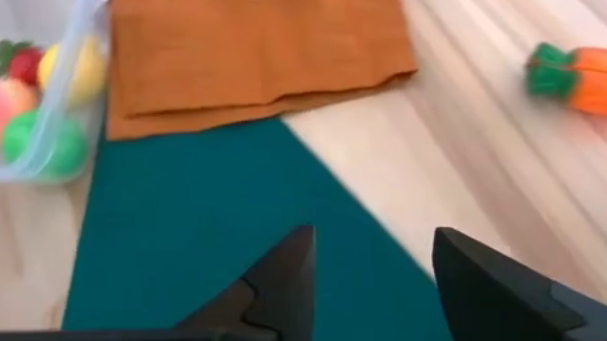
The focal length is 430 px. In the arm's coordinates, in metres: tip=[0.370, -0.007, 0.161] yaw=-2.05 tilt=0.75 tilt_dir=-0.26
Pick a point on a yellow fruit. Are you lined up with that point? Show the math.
Yellow fruit: pixel (91, 64)
Going straight down, the gripper lands at: (398, 296)
Error right in the picture: about -0.214 m
Error up in the picture: about 0.163 m
Picture right, in the arm's axes = (cos(yaw), sin(yaw)) = (cos(-2.05), sin(-2.05)) = (-0.461, -0.887)
Picture up, in the arm's axes = (-sin(yaw), cos(yaw)) = (0.887, -0.461)
Move = error right * picture right + error up * picture up = -0.214 * (-0.461, -0.887) + 0.163 * (0.887, -0.461) = (0.243, 0.115) m
Target = tip + move = (0.370, -0.007) + (0.243, 0.115) = (0.613, 0.108) m
Distance to move = sqrt(0.243^2 + 0.115^2) = 0.269 m
Lined up (within 0.02 m)? 0.269 >= 0.02, so no
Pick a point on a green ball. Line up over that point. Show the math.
Green ball: pixel (67, 160)
Going straight down, the gripper lands at: (398, 296)
Error right in the picture: about -0.226 m
Error up in the picture: about 0.091 m
Picture right, in the arm's axes = (cos(yaw), sin(yaw)) = (cos(-2.05), sin(-2.05)) = (-0.461, -0.887)
Picture up, in the arm's axes = (-sin(yaw), cos(yaw)) = (0.887, -0.461)
Move = error right * picture right + error up * picture up = -0.226 * (-0.461, -0.887) + 0.091 * (0.887, -0.461) = (0.185, 0.159) m
Target = tip + move = (0.370, -0.007) + (0.185, 0.159) = (0.555, 0.152) m
Distance to move = sqrt(0.185^2 + 0.159^2) = 0.244 m
Lined up to begin with (within 0.02 m)? 0.244 >= 0.02, so no
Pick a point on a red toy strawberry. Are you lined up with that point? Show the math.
Red toy strawberry: pixel (15, 57)
Going straight down, the gripper lands at: (398, 296)
Error right in the picture: about -0.279 m
Error up in the picture: about 0.175 m
Picture right, in the arm's axes = (cos(yaw), sin(yaw)) = (cos(-2.05), sin(-2.05)) = (-0.461, -0.887)
Picture up, in the arm's axes = (-sin(yaw), cos(yaw)) = (0.887, -0.461)
Move = error right * picture right + error up * picture up = -0.279 * (-0.461, -0.887) + 0.175 * (0.887, -0.461) = (0.284, 0.167) m
Target = tip + move = (0.370, -0.007) + (0.284, 0.167) = (0.654, 0.160) m
Distance to move = sqrt(0.284^2 + 0.167^2) = 0.329 m
Lined up (within 0.02 m)? 0.329 >= 0.02, so no
